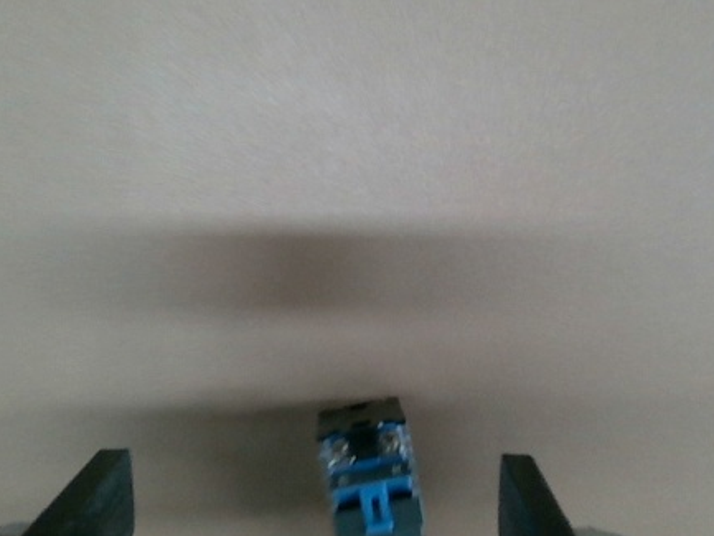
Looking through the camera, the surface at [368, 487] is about 20.5 cm away.
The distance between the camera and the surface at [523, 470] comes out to 13.8 cm.
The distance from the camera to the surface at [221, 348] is 22.8 cm.
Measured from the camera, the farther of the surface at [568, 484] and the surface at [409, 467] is the surface at [568, 484].
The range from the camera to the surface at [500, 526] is 15.0 cm.
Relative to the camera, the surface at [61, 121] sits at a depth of 21.4 cm.
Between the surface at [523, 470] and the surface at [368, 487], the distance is 7.8 cm.
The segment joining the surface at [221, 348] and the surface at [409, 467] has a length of 7.7 cm.
